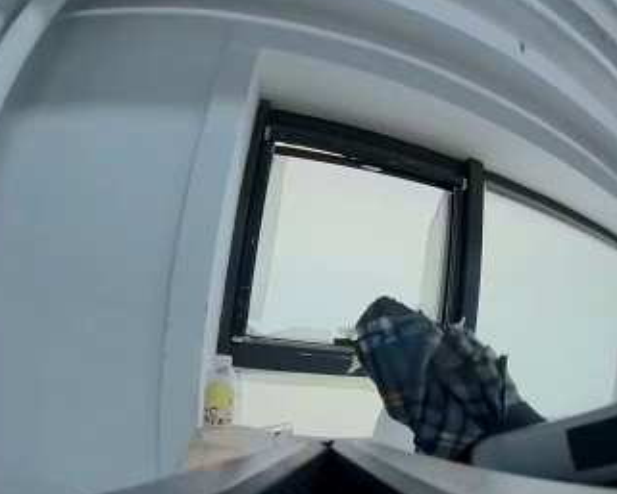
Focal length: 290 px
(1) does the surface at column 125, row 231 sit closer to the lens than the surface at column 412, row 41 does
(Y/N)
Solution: Y
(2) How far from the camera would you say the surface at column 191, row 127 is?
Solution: 715 mm
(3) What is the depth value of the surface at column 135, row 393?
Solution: 570 mm
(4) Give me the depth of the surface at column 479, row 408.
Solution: 119 mm
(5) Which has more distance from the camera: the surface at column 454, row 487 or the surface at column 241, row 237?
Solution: The surface at column 241, row 237
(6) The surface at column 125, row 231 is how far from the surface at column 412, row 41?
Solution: 1054 mm
